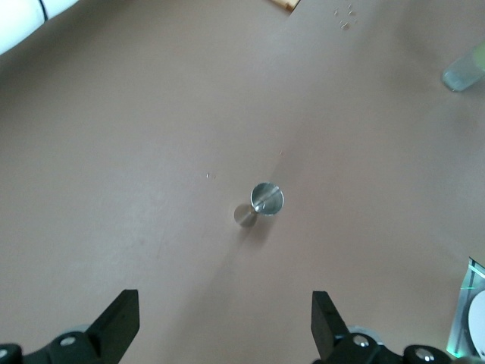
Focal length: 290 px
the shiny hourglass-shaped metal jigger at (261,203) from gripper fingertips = 0.25 metres
